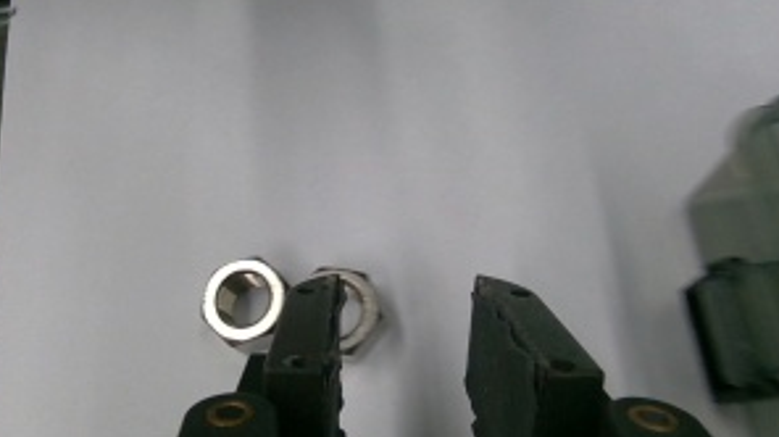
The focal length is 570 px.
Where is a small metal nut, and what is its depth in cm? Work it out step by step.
Position in the image: (246, 275)
Edges: (229, 343), (257, 259)
Apparent size = √((257 − 229)² + (343 − 259)²) = 89 px
True size ≈ 2.2 cm
Distance from the camera = focal length × true size ÷ apparent size = 570 × 2.2 ÷ 89 = 14.1 cm
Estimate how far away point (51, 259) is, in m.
0.17
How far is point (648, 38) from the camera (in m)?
0.16
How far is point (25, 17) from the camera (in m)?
0.20
